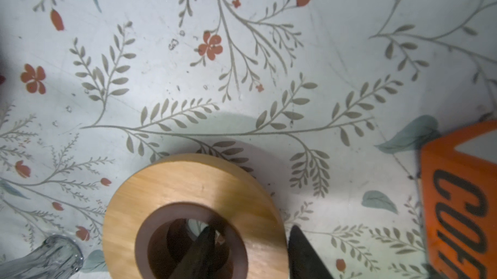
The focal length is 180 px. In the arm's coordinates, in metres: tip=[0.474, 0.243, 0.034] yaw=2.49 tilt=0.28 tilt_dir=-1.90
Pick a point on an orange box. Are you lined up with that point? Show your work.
Orange box: at (462, 207)
Going straight down, the gripper lands at: (250, 235)
Gap right in the image ≈ 0.095 m
Gap up in the image ≈ 0.021 m
Image right, in the arm's axes = (cos(yaw), sin(yaw)) = (cos(2.49), sin(2.49)) = (-0.795, 0.606)
Image up, in the arm's axes = (-sin(yaw), cos(yaw)) = (-0.606, -0.795)
Move = gap right * image right + gap up * image up = 0.095 * (-0.795, 0.606) + 0.021 * (-0.606, -0.795) = (-0.088, 0.041) m
Goal = tip + move = (0.474, 0.243) + (-0.088, 0.041) = (0.386, 0.284) m
Distance to move = sqrt((-0.088)^2 + 0.041^2) = 0.097 m
Lined up (within 0.02 m)? 0.097 >= 0.02, so no
